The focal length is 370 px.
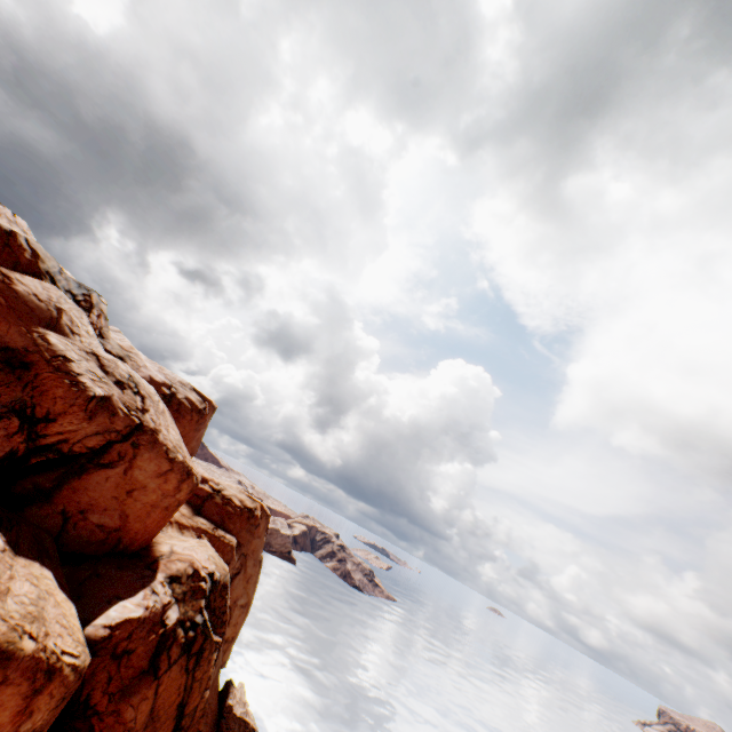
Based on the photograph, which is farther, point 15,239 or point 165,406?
point 165,406

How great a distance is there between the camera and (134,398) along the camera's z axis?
29094 mm

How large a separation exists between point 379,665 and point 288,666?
2810 cm

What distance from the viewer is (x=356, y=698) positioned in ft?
190

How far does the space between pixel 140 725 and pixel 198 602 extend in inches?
275

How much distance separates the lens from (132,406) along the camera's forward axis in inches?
1121

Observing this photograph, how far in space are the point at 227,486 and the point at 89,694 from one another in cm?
3182

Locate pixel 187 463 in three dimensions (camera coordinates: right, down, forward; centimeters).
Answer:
(-1567, 856, 3203)

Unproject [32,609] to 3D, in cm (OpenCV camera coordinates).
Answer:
(-1576, 1149, 1730)

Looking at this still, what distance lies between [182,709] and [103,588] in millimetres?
10988

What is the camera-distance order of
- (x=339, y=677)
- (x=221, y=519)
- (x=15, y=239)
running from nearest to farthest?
1. (x=15, y=239)
2. (x=221, y=519)
3. (x=339, y=677)

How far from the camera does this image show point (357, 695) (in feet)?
193

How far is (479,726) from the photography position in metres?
71.8

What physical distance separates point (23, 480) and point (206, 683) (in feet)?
67.9

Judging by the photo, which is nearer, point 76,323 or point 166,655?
point 166,655

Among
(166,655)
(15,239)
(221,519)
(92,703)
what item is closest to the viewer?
(92,703)

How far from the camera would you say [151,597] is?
24.7 m

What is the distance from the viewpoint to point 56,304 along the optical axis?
27.2 m

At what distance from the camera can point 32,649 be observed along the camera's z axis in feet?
53.4

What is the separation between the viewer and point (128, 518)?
2811cm

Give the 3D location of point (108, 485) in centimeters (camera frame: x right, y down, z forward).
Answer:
(-1904, 882, 2702)

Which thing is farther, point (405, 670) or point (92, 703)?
point (405, 670)

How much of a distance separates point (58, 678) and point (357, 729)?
5034cm
